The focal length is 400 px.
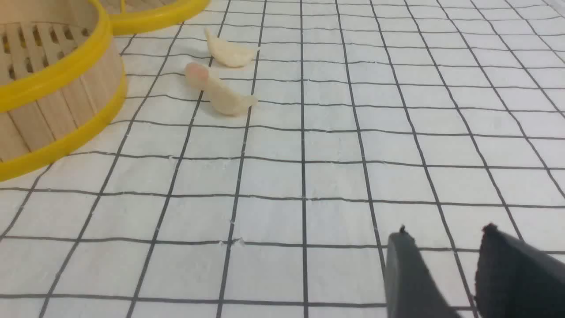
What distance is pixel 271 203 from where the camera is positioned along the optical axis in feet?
0.924

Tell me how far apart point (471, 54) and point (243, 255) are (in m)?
0.353

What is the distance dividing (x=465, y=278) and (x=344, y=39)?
12.29 inches

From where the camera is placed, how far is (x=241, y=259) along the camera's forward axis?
248 mm

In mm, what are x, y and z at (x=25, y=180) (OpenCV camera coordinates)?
(-193, 10, 291)

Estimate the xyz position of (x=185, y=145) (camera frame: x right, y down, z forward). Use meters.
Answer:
(-0.086, -0.017, 0.324)

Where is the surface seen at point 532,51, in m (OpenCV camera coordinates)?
(0.276, -0.132, 0.460)

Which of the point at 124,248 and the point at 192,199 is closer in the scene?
the point at 124,248

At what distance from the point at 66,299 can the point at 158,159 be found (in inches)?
4.70

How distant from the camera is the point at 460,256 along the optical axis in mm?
255

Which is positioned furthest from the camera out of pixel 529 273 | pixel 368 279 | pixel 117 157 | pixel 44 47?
pixel 44 47

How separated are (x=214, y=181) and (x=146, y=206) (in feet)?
0.164

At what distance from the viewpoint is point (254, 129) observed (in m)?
0.342

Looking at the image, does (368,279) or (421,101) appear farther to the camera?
(421,101)

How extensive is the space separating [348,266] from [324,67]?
240mm

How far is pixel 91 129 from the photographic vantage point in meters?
0.325

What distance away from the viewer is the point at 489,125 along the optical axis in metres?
0.355

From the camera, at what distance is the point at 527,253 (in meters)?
0.095

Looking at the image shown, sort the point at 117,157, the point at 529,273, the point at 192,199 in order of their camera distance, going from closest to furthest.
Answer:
the point at 529,273 < the point at 192,199 < the point at 117,157

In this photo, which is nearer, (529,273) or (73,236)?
(529,273)

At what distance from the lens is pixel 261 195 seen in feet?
0.941

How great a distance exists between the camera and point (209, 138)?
13.07 inches

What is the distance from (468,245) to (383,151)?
99mm
